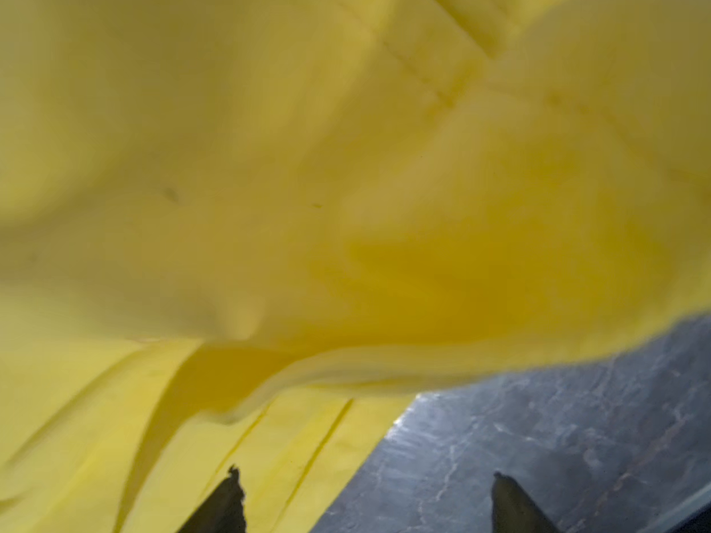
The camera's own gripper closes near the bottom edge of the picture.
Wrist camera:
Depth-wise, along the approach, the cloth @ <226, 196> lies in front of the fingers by 5.3 centimeters.
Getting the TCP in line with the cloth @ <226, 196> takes 4.2 centimeters left and 5.8 centimeters up.
